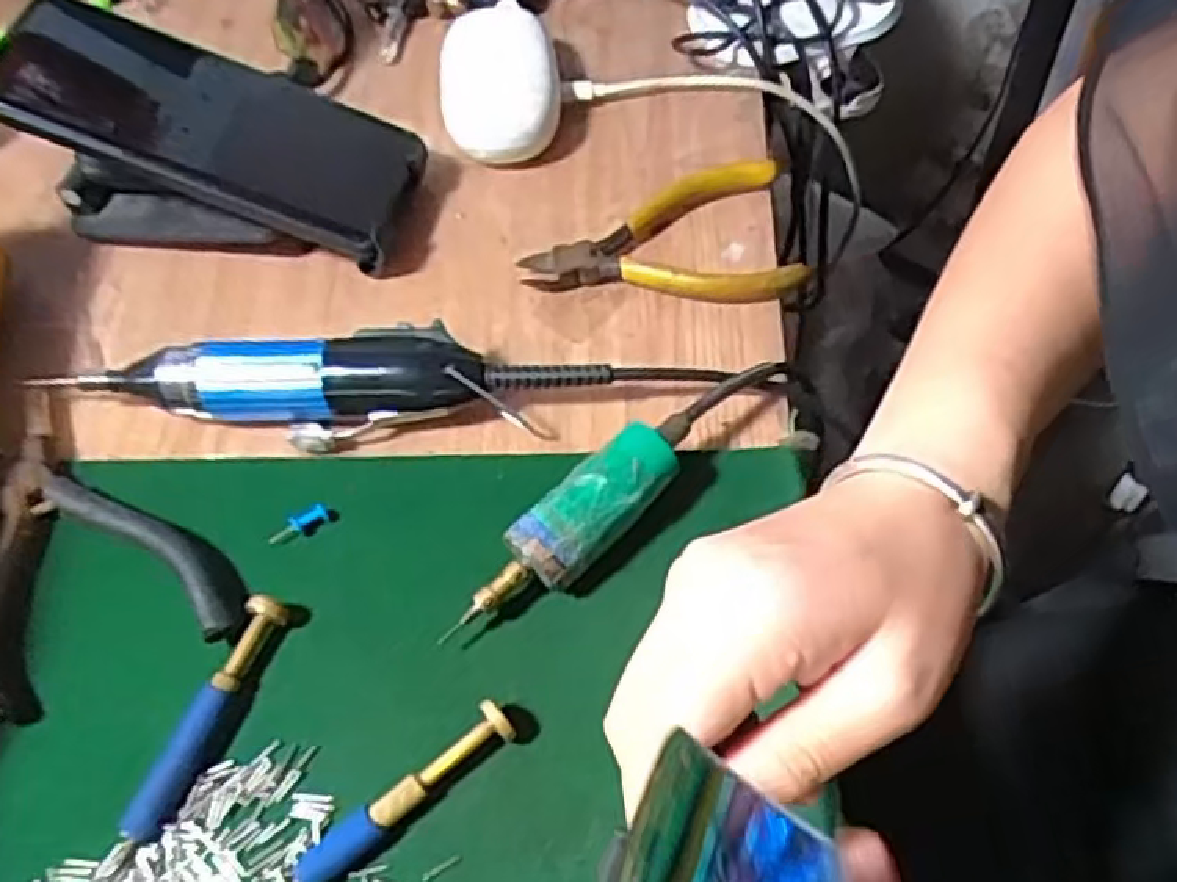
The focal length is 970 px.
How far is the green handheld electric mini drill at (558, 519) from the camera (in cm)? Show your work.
Edge pixels: (442, 643), (658, 427)
Real size parallel to the image plane ≈ 11.0 cm
Apparent size = √((658 − 442)² + (643 − 427)²) = 305 px
Distance = focal length × real size / apparent size = 970 × 11.0 / 305 = 35.0 cm
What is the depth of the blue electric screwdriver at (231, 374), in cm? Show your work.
Edge pixels: (28, 386), (467, 348)
Real size parallel to the image plane ≈ 17.5 cm
Apparent size = √((467 − 28)² + (386 − 348)²) = 441 px
Distance = focal length × real size / apparent size = 970 × 17.5 / 441 = 38.5 cm
